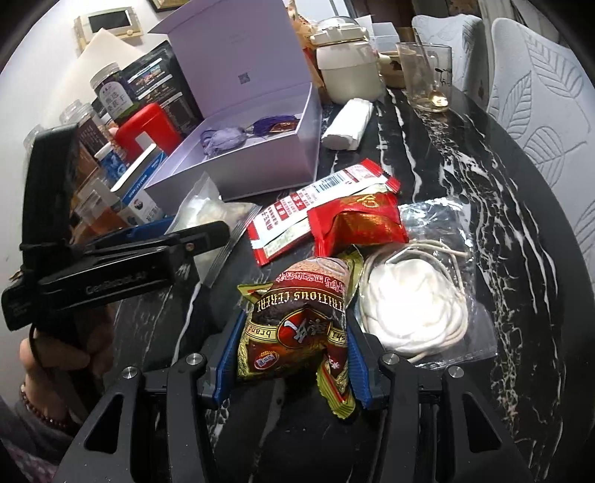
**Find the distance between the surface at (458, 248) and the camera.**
It's 0.130m away.

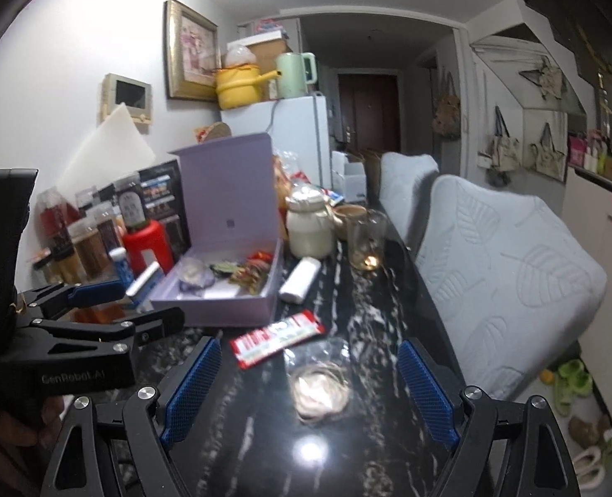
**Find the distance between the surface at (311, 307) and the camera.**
It's 0.436m away.

